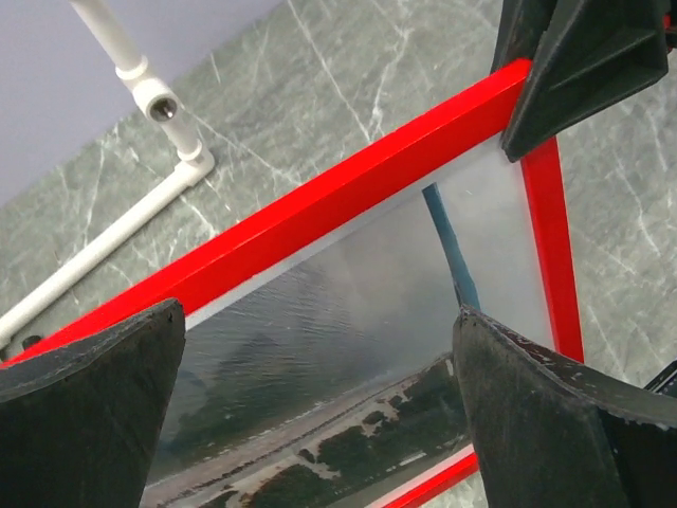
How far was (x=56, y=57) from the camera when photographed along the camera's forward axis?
0.576m

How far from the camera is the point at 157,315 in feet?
0.410

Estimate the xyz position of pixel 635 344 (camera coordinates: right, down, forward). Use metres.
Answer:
(0.294, 0.090, 0.448)

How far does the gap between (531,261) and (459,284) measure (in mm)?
54

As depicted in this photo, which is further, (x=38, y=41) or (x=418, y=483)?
(x=38, y=41)

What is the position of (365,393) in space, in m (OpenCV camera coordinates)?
(0.017, 0.089, 0.290)

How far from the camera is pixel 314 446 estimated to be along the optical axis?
0.972 ft

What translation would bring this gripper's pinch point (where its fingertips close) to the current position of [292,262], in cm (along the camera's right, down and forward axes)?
(-1.5, -1.4, 6.4)

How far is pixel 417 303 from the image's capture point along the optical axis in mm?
272

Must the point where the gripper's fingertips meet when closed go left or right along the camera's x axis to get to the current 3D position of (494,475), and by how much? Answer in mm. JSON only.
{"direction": "right", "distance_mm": 44}

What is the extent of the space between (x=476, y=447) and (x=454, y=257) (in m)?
0.154

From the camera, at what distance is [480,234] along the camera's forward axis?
0.871ft

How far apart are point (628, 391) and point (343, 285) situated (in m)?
0.166

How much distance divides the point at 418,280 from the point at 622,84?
5.57 inches

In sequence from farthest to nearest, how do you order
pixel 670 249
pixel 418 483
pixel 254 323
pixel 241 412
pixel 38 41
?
pixel 38 41
pixel 670 249
pixel 418 483
pixel 241 412
pixel 254 323

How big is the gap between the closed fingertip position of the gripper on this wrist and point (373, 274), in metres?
0.100

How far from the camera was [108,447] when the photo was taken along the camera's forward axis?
0.324 ft

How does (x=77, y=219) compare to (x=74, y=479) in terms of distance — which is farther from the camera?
(x=77, y=219)

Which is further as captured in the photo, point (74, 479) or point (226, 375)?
point (226, 375)

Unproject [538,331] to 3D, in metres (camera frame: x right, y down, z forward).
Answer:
(0.146, 0.057, 0.331)

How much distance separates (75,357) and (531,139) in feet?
0.721

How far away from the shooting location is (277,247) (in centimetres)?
20.2

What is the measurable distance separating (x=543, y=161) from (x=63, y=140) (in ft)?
2.176

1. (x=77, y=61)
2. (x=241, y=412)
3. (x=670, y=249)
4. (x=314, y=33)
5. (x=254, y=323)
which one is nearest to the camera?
(x=254, y=323)

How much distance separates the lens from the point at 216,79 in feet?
2.228

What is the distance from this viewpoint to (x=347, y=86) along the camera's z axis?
631 mm

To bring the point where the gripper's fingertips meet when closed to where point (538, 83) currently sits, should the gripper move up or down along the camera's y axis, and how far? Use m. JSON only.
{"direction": "up", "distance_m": 0.099}
